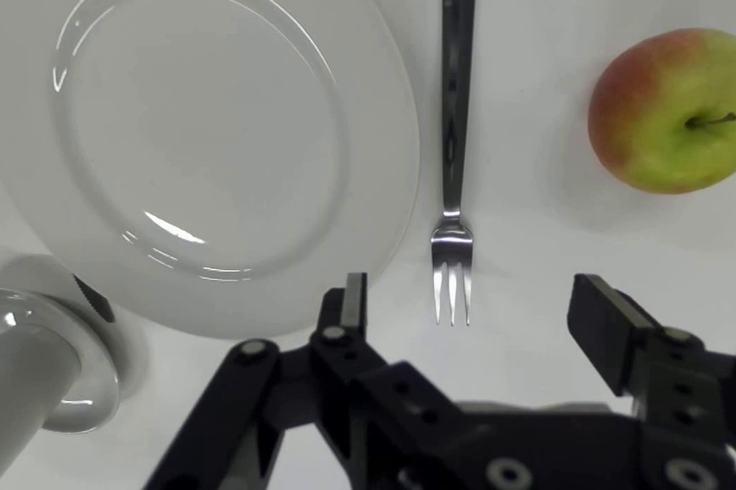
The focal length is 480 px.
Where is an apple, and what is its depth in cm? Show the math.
Pixel: (682, 114)
Edges: (658, 35), (706, 188)
Size in pixels = sqrt((706 - 658)^2 + (188 - 35)^2) = 160 px
Real size ≈ 6.6 cm
Depth = focal length * real size / size in pixels = 480 * 6.6 / 160 = 19.8 cm
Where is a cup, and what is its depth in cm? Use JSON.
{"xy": [7, 385], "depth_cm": 32.2}
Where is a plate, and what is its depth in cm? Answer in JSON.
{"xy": [208, 129], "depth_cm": 27.9}
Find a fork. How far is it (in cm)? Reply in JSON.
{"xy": [452, 242], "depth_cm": 29.0}
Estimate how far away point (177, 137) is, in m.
0.285
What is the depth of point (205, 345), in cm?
36.3
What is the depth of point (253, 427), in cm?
9.3
